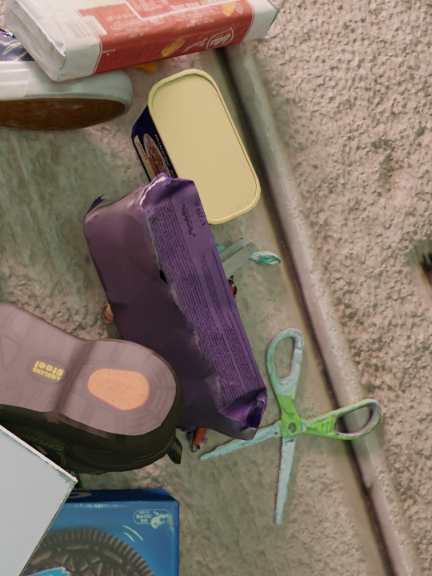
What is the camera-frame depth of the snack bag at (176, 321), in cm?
56.1
